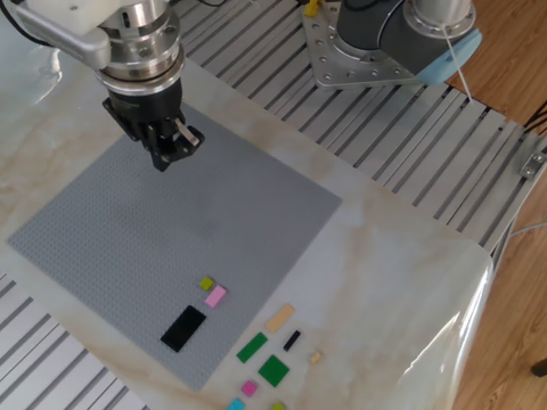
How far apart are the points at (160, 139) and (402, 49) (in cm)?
50.2
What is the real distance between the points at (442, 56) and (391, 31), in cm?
10.2
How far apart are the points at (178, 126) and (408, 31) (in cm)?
48.7
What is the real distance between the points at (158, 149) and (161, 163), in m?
0.035
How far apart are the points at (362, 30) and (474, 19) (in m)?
0.195
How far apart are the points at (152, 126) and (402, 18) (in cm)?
52.0
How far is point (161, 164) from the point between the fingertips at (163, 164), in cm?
2.0
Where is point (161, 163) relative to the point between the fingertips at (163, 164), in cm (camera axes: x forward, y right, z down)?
-2.2, 0.1, 0.0
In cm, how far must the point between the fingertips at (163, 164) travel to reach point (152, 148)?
4.4
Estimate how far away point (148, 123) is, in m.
0.562
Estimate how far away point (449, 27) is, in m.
0.819
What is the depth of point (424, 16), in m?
0.818
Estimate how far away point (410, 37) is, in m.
0.861
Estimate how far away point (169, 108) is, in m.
0.534
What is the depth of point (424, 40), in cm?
84.4
